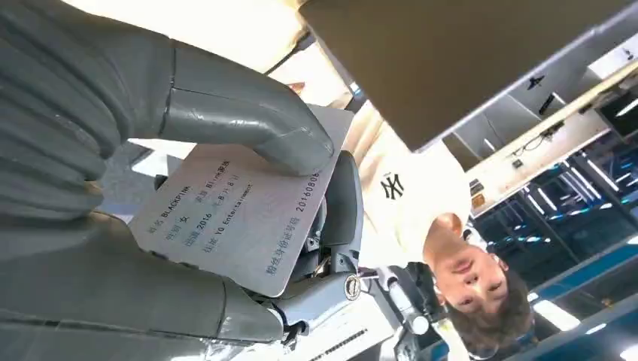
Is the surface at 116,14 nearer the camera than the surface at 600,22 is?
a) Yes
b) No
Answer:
b
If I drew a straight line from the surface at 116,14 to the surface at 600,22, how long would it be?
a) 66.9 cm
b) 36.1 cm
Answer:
b
